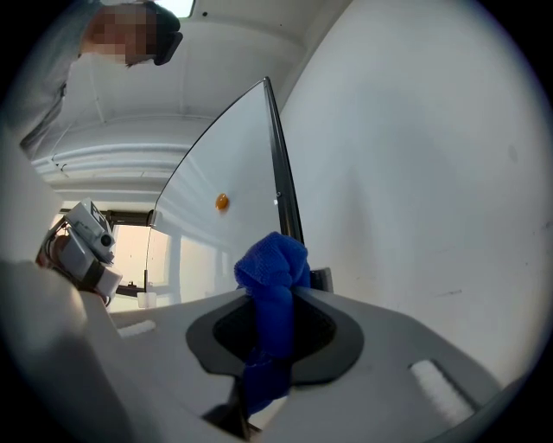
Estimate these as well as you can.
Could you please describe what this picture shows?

This wide-angle view shows a gripper with a bunched blue cloth in front of a glossy white panel with a dark edge and a small orange spot, with a person at the upper left and a grey and white device below them.

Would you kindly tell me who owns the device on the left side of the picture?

I'm sorry, but the photo doesn't show who owns it.

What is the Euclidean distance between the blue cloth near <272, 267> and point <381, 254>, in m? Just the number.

0.434

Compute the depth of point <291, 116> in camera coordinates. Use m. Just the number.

0.854

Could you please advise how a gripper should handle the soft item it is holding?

Hold it with a gentle but steady grip, keeping its loose end from snagging on anything.

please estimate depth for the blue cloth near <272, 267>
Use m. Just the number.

0.074

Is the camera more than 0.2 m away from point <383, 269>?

yes

